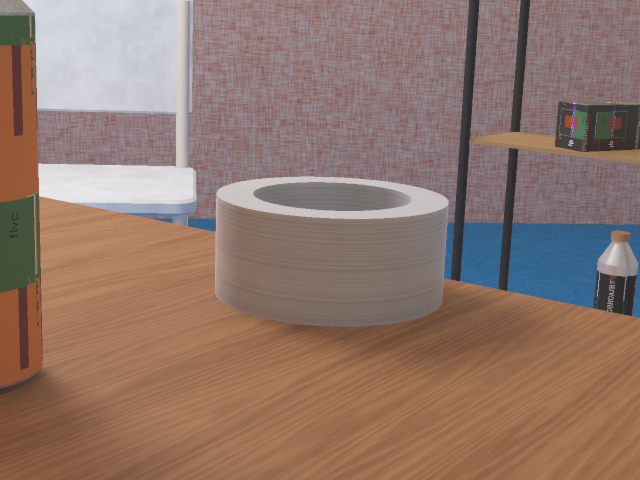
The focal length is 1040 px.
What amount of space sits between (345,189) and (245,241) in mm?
90

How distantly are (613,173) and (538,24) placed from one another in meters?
0.68

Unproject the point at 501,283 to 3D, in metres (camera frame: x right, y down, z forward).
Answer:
(0.339, 0.081, 1.933)

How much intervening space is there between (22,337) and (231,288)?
5.09 inches

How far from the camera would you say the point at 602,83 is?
4085 millimetres

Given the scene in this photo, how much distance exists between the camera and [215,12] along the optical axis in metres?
3.85

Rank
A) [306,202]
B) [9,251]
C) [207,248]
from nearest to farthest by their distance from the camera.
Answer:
[9,251], [306,202], [207,248]

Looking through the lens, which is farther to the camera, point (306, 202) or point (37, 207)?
point (306, 202)

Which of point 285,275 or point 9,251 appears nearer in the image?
point 9,251

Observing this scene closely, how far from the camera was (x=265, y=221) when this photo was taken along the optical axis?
1.476 ft

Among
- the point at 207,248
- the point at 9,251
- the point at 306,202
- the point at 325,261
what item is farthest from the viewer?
the point at 207,248

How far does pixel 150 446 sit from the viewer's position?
1.058 ft

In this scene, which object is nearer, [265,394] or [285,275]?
[265,394]

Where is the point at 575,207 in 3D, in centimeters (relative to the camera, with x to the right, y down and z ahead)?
(103.2, -13.1, 418.6)

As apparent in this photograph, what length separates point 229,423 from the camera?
34.3cm

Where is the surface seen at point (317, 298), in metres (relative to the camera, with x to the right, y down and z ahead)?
(-0.001, 0.025, 0.449)

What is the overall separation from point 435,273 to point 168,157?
3544 millimetres

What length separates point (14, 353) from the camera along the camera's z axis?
0.36 meters

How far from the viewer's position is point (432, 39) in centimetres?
396.7

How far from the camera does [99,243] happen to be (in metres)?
0.59

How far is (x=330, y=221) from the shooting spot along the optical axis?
17.36 inches

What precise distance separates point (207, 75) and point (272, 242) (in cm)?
352.5

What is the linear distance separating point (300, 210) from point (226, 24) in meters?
3.52
